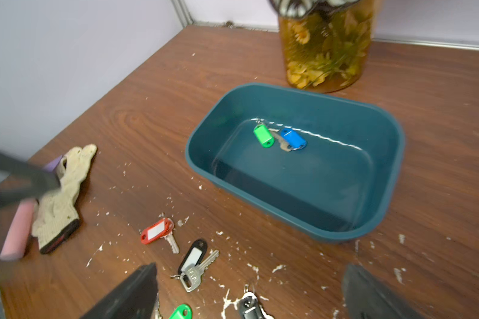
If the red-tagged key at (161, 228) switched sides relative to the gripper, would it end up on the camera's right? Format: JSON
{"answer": "yes"}
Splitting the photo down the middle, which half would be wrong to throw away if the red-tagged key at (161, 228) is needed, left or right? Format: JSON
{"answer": "left"}
